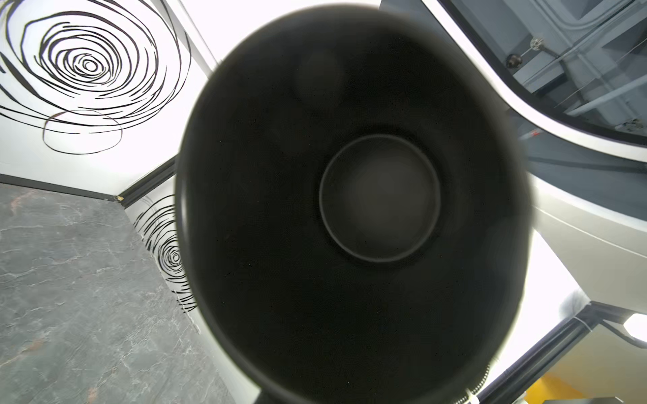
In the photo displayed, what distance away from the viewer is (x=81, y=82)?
0.386 meters

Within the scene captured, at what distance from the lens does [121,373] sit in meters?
0.373

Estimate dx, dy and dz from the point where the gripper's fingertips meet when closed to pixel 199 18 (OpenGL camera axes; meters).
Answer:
(-0.212, 0.358, -0.302)

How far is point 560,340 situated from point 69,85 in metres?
1.231

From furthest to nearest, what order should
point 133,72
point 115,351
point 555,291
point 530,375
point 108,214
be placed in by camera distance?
point 555,291 > point 530,375 > point 108,214 > point 133,72 > point 115,351

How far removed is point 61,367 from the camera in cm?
31.4

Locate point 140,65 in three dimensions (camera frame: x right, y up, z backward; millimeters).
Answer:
(-337, 244, -421)

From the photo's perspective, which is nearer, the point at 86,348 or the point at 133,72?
the point at 86,348

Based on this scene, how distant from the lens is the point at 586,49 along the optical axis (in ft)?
4.813

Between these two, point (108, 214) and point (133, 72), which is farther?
point (108, 214)

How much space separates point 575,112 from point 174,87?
2.392 metres

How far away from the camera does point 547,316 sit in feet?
2.127

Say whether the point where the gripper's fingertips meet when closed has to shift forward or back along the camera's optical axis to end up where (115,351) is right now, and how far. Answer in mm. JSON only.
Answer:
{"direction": "forward", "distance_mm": 291}

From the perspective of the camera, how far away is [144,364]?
415 millimetres

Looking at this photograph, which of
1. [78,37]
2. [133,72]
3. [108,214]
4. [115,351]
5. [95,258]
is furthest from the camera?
[108,214]

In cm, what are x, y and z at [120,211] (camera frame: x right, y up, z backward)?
(-52.7, -1.5, -59.3)

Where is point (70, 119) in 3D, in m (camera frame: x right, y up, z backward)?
(-0.464, 0.150, -0.418)

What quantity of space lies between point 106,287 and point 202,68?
0.464 metres

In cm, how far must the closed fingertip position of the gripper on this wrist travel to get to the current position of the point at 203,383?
58.4

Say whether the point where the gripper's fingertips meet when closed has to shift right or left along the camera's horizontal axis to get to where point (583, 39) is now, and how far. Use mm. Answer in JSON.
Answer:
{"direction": "right", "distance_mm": 1684}

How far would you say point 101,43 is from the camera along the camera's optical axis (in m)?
0.361

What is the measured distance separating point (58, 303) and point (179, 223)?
0.495 m

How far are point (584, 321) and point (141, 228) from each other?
4.214ft

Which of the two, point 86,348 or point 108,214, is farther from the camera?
point 108,214

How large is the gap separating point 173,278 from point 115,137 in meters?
0.369

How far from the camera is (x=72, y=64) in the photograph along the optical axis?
1.181 feet

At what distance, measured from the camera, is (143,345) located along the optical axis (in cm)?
43.5
